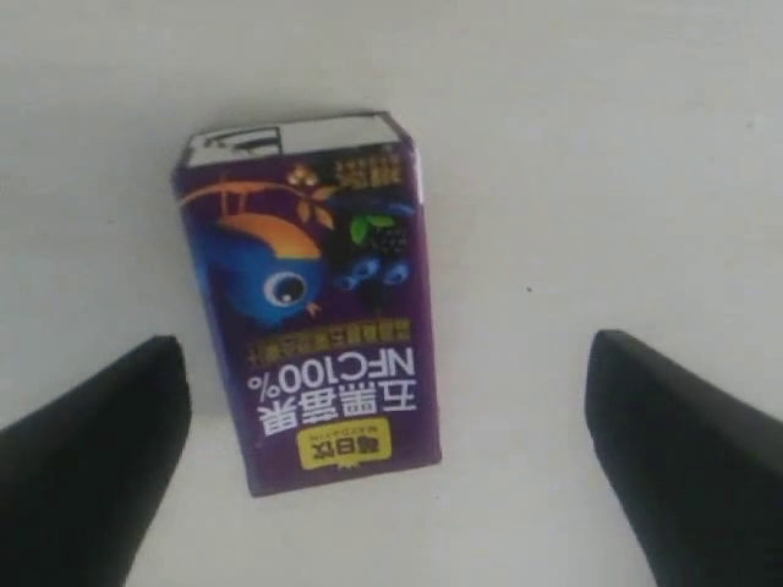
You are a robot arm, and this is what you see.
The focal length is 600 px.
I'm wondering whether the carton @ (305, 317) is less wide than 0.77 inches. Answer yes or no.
no

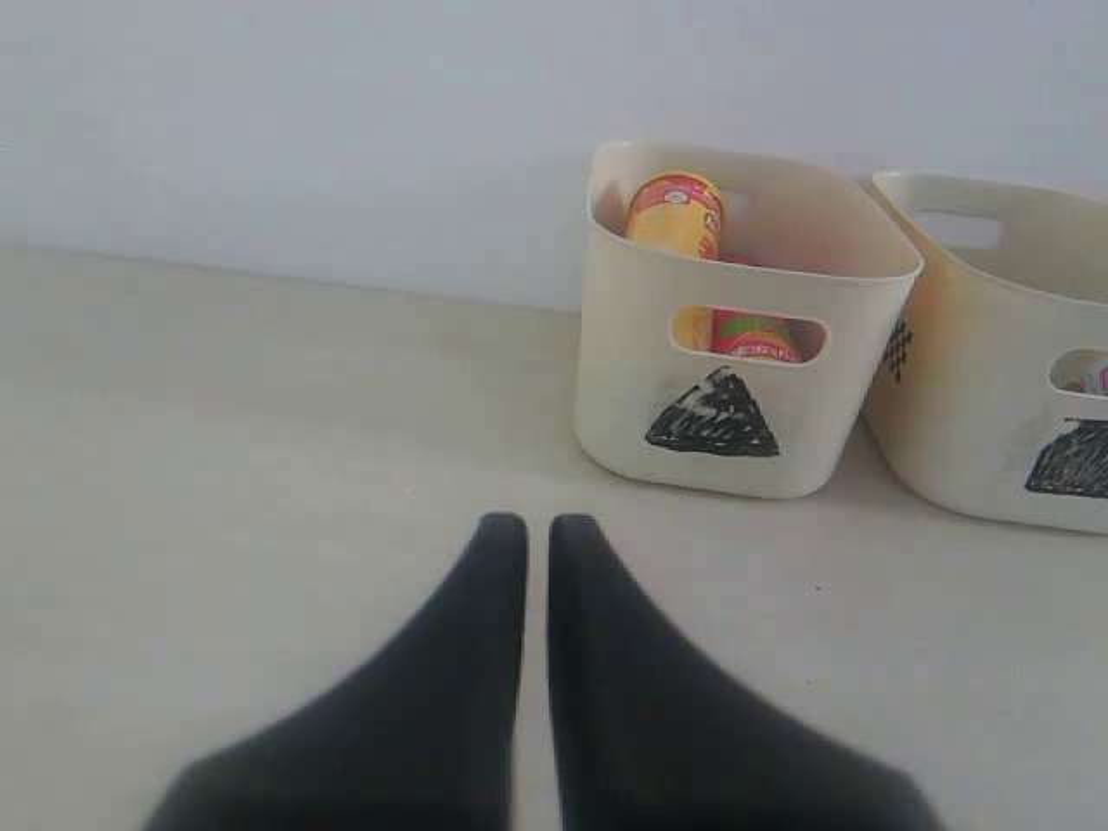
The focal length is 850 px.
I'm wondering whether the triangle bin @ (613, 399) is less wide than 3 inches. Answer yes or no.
no

